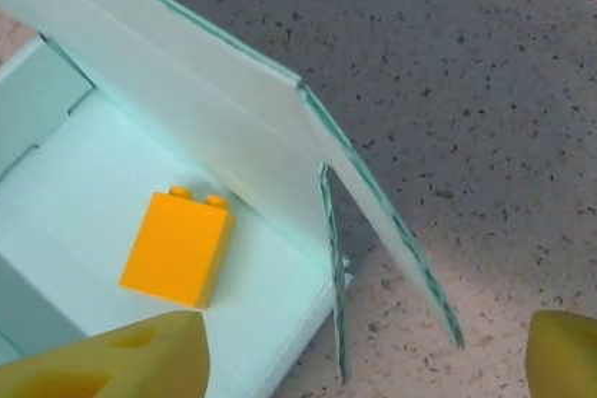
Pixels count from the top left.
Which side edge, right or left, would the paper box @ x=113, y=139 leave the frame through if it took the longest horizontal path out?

right

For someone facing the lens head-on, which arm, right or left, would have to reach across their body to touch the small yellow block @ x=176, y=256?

left

